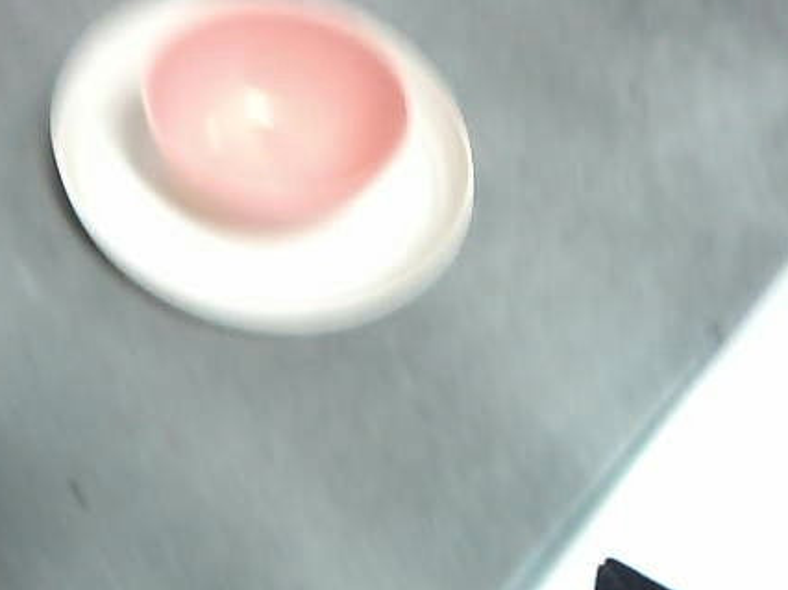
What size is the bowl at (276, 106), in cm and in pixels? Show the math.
True size ~ 10.7 cm
Opposite edges: (215, 12), (336, 208)
Size in the image = sqrt((336 - 215)**2 + (208 - 12)**2) = 230 px
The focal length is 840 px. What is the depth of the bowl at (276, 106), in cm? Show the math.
Distance = focal length * true size / size in the image = 840 * 10.7 / 230 = 39.1 cm
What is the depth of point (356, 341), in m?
0.39
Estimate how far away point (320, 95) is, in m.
0.42
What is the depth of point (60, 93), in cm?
42.3
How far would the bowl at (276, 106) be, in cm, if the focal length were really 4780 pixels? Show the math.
Distance = focal length * true size / size in the image = 4780 * 10.7 / 230 = 222.4 cm
